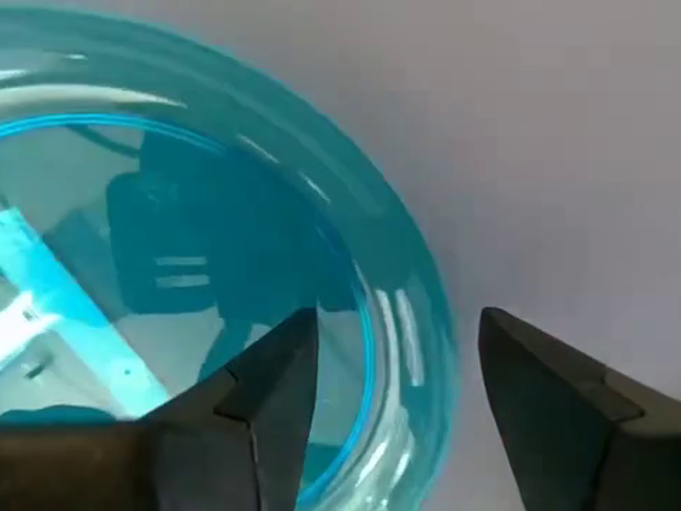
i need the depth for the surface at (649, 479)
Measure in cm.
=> 5.4 centimetres
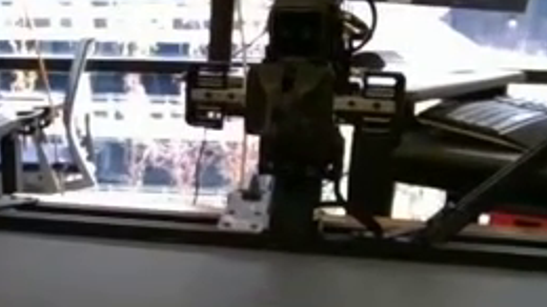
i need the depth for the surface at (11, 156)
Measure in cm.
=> 248.2 centimetres
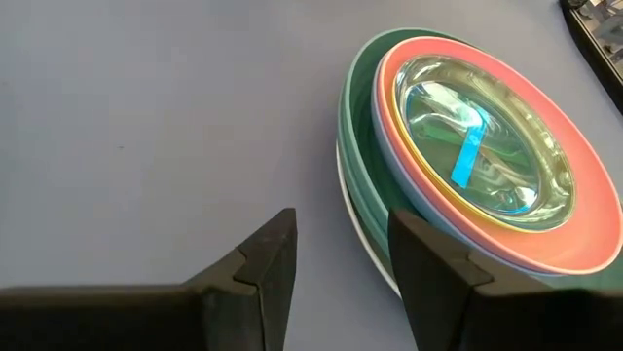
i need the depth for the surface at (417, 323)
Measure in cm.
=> 8.5 centimetres
